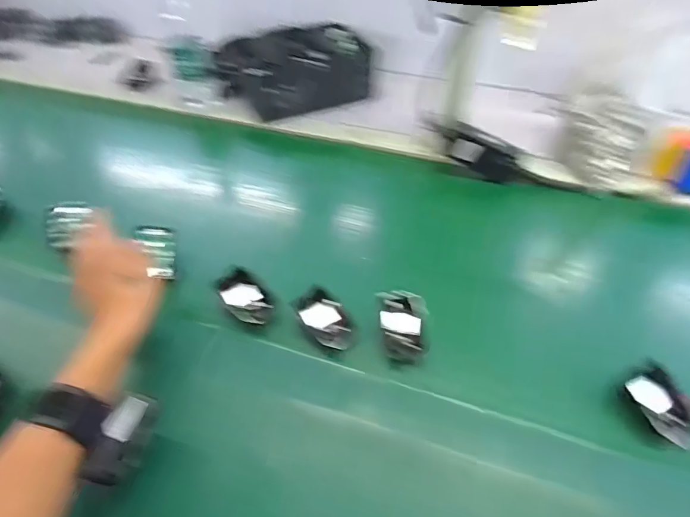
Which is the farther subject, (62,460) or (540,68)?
(540,68)

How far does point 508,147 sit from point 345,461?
1.625ft

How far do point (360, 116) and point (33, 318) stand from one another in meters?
1.00

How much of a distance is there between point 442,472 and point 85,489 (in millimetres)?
351

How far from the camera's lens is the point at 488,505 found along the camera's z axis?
0.46 metres

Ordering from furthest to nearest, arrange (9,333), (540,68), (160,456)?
(9,333) → (540,68) → (160,456)

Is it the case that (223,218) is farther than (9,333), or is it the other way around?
(9,333)

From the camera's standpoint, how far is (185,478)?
407 mm

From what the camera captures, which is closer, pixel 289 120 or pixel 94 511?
pixel 94 511

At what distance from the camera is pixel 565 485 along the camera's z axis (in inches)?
17.21

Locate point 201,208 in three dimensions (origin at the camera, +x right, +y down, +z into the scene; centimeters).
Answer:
(-20.0, -7.0, 60.4)

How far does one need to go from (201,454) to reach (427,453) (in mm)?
248

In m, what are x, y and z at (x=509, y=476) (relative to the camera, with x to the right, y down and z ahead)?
(0.176, 0.234, 0.464)

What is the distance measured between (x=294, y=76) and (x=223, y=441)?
598 millimetres

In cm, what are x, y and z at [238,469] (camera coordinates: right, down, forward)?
(-10.8, 21.4, 44.0)

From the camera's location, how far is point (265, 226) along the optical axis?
667 millimetres

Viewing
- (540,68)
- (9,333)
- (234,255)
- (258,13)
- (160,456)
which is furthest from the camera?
(258,13)

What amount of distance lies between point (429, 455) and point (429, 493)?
0.126 feet

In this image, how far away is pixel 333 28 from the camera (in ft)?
2.87

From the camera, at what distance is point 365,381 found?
524mm

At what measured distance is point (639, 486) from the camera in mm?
400

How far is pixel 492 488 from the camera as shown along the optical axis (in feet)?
1.53

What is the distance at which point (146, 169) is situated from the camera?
1749mm
